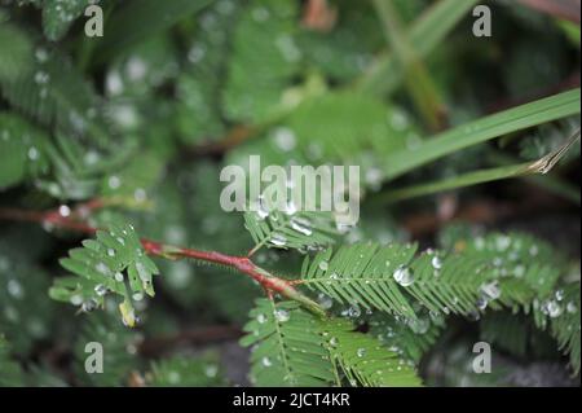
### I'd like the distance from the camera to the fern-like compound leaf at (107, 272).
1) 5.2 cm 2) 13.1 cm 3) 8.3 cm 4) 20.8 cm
4

